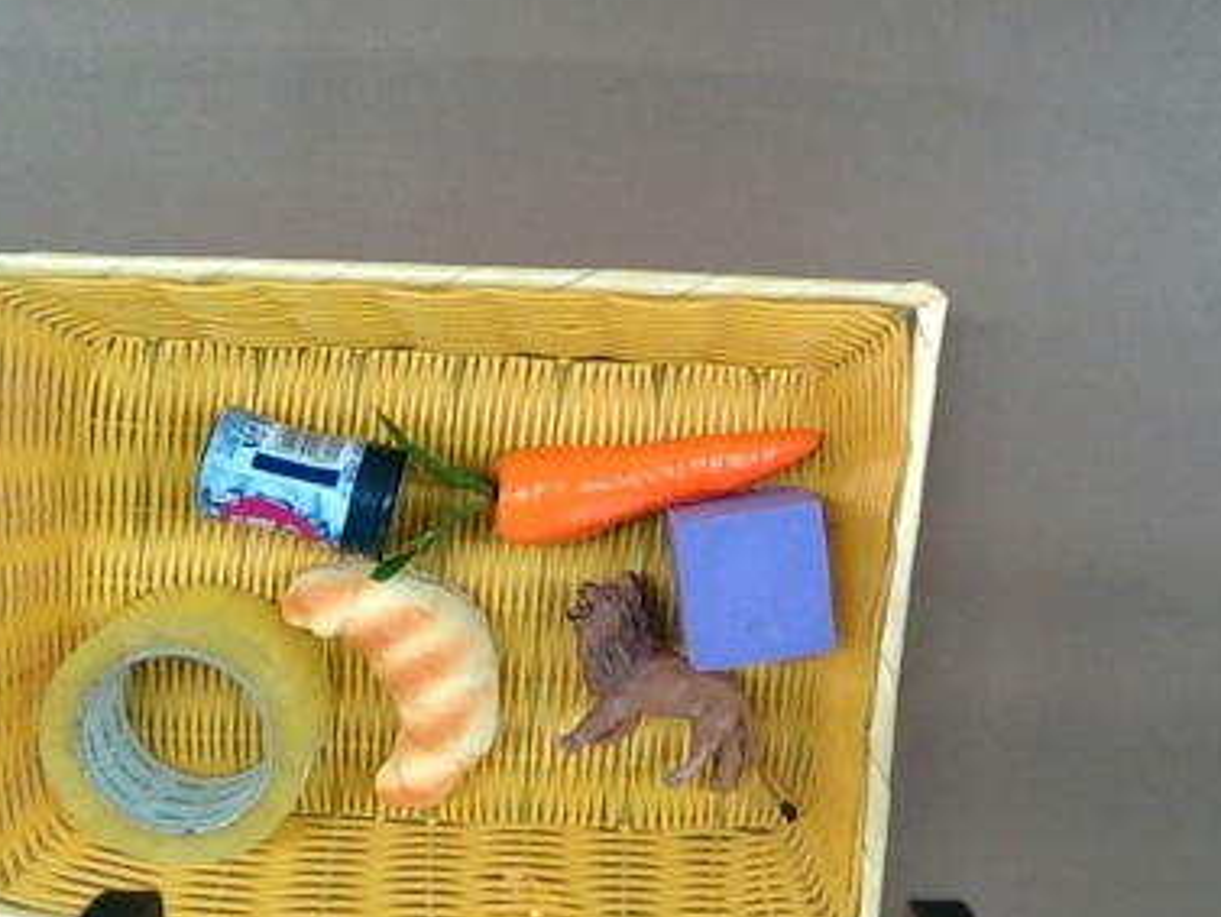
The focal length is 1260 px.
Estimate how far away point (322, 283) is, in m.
0.46
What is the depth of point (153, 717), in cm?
56.9
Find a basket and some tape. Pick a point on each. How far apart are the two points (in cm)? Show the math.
Basket: pixel (85, 371), depth ≈ 54.2 cm
Tape: pixel (150, 808), depth ≈ 54.1 cm
Offset across the image ≈ 19.2 cm
Depth offset = 54.2 - 54.1 = 0.1 cm
Straight-line distance = sqrt(offset across the image^2 + depth offset^2) = sqrt(19.2^2 + 0.1^2) = 19.2 cm
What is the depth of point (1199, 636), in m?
0.57
